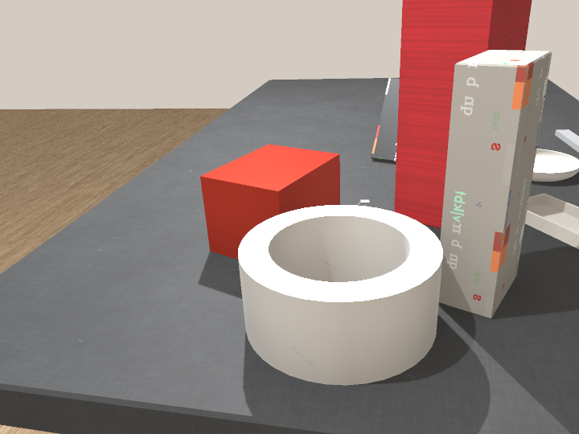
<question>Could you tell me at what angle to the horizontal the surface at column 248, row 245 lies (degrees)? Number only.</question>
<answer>0</answer>
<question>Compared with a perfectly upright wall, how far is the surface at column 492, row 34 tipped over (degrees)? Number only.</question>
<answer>1</answer>
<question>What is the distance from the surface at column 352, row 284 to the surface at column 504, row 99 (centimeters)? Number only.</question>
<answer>11</answer>
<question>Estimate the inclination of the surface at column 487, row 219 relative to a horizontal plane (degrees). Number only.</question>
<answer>90</answer>
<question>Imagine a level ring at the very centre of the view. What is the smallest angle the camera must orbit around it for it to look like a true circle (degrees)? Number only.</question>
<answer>65</answer>
